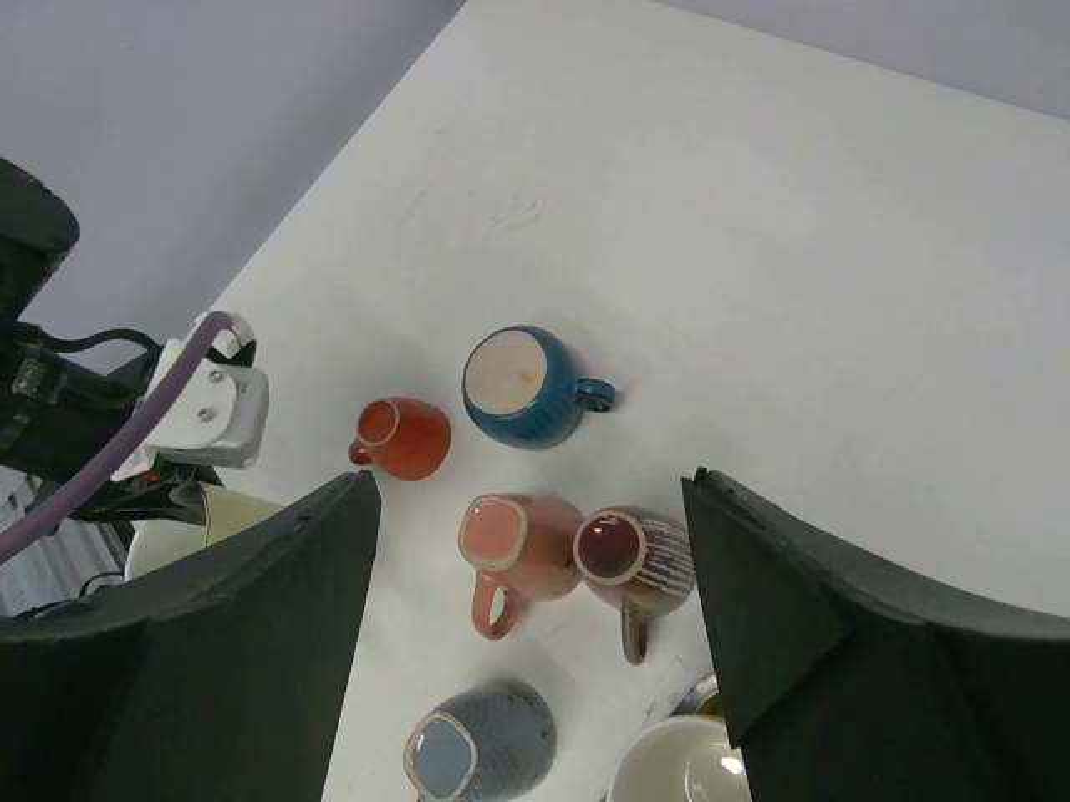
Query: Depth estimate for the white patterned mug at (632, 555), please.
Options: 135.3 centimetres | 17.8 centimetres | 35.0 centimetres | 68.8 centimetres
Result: 35.0 centimetres
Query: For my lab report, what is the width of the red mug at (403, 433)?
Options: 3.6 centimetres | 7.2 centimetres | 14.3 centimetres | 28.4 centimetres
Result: 7.2 centimetres
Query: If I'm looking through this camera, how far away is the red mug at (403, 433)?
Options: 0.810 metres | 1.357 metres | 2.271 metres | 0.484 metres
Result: 0.484 metres
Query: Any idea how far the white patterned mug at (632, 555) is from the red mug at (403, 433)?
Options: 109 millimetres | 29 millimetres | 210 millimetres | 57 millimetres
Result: 210 millimetres
